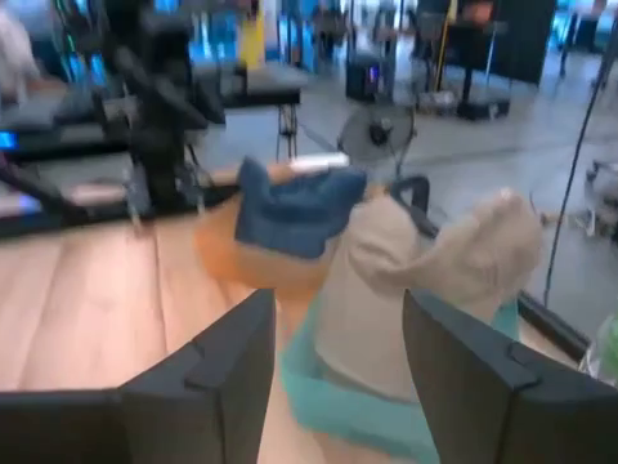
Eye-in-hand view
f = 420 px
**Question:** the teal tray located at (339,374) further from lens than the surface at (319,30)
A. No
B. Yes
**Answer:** A.

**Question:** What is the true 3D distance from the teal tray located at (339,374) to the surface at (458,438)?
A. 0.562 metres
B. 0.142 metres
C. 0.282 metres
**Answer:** C.

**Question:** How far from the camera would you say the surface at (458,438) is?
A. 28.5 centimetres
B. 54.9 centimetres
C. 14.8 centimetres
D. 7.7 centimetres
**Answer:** D.

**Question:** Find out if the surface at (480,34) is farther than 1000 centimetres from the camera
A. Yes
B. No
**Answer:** B.

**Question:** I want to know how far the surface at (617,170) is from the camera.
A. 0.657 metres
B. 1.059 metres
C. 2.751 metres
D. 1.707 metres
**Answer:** C.

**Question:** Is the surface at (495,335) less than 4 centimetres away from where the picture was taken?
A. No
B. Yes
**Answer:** A.

